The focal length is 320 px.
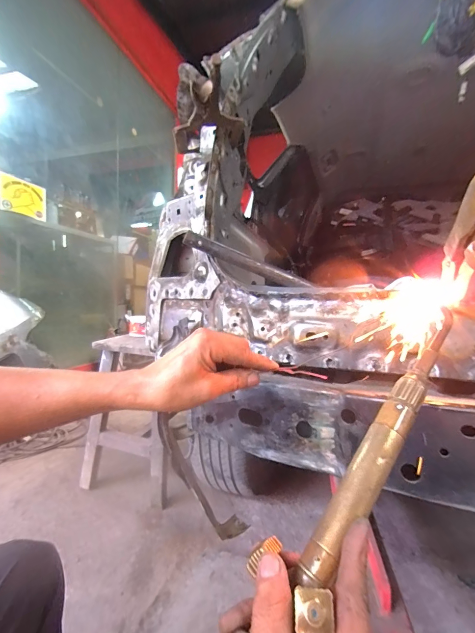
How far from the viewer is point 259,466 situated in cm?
109.7

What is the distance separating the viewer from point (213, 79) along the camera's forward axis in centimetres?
47.0

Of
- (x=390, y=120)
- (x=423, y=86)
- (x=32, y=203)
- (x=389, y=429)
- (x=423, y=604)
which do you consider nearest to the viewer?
(x=389, y=429)

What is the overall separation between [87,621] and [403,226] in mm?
1926

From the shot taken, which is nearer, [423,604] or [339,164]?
[423,604]

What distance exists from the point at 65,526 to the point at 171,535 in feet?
1.163

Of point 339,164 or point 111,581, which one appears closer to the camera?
point 111,581

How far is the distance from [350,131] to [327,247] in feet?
1.980

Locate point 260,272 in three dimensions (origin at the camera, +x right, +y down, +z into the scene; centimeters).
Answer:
(4.1, -7.6, 55.3)

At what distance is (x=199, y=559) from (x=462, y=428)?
3.175 ft

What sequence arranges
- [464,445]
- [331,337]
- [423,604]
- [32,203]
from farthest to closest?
1. [32,203]
2. [423,604]
3. [331,337]
4. [464,445]

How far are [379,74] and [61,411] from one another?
159.6 centimetres

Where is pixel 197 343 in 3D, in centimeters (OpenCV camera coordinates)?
(-4.0, 2.7, 32.2)

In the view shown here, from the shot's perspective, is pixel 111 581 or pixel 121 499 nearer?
pixel 111 581

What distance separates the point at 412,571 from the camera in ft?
3.160

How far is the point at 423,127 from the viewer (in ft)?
5.371

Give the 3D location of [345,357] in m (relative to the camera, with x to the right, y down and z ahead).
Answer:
(0.142, 0.054, 0.417)

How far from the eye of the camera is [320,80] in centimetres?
123.8

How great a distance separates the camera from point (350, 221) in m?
1.803

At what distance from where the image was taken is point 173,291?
643 millimetres

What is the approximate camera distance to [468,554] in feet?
3.513

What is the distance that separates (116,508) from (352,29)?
71.29 inches

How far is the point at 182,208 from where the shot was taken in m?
0.720
